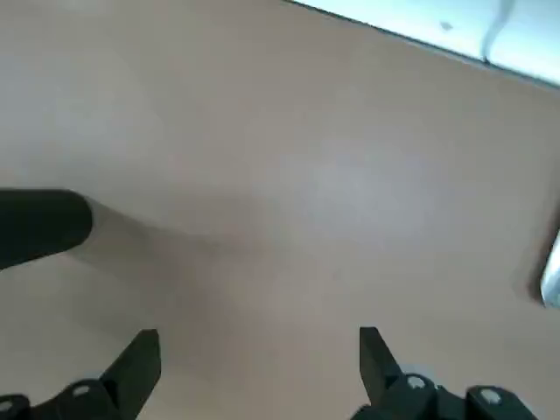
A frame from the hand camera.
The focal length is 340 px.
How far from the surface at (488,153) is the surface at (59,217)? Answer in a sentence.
I'd say 62.7 cm.
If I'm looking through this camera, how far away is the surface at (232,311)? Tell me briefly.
Looks like 53.2 cm.
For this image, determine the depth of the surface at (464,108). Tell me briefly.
51.9 cm.
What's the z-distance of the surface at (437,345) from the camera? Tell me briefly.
Close to 54.2 cm.
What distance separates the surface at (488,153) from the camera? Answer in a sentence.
It's roughly 52.5 cm from the lens.
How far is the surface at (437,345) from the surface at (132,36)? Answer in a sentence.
The distance is about 67.4 cm.
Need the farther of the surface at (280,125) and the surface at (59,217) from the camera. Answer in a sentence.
The surface at (280,125) sits farther back.
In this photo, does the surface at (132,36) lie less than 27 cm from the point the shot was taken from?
no
